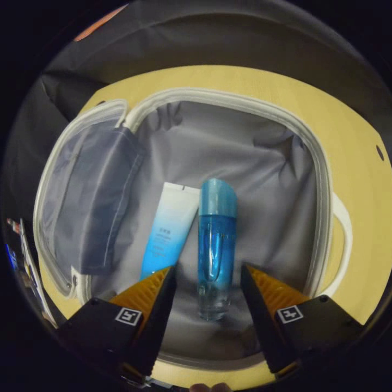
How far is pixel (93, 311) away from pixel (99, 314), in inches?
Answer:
I'd say 0.2 inches.
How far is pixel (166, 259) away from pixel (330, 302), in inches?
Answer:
I'd say 5.7 inches.
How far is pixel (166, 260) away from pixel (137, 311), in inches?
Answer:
I'd say 3.5 inches.
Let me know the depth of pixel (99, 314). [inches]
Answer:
It's about 2.4 inches away.
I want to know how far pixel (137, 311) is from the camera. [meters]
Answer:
Looks like 0.071 meters.
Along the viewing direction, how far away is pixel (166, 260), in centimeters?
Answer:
Estimated at 16.0 centimeters.
